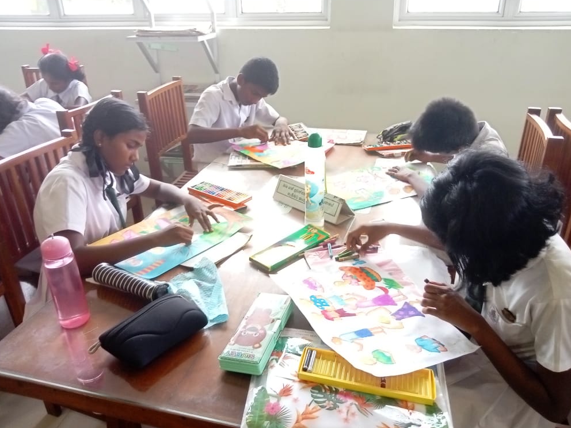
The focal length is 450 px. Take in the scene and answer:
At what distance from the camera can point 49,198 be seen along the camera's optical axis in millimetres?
1102

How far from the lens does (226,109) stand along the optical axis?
204cm

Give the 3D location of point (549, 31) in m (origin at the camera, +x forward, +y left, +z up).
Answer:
(2.31, -1.34, 0.92)

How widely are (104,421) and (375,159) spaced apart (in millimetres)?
1279

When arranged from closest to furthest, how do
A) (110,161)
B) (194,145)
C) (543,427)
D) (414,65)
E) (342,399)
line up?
(342,399) → (543,427) → (110,161) → (194,145) → (414,65)

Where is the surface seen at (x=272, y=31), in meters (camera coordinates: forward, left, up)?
(2.59, 0.07, 1.04)

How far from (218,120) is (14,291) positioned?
1.07 metres

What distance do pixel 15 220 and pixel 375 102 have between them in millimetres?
1952

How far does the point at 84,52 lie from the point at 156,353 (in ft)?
9.06

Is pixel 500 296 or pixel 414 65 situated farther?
pixel 414 65

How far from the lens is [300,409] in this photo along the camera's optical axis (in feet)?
2.06

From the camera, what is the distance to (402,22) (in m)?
2.59

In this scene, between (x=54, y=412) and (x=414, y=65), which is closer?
(x=54, y=412)

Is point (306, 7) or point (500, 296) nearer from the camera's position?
point (500, 296)

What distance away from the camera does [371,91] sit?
2607 millimetres

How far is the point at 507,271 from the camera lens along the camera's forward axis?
764 mm

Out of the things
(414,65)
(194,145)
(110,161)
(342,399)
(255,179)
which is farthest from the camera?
(414,65)

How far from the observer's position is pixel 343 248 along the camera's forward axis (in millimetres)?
1046

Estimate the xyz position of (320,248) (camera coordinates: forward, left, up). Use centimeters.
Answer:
(106, -8, -8)

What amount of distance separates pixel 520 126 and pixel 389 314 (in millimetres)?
2154

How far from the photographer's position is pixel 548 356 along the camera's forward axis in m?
0.74

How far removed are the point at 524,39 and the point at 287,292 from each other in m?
2.18

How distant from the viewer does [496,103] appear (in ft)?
8.20
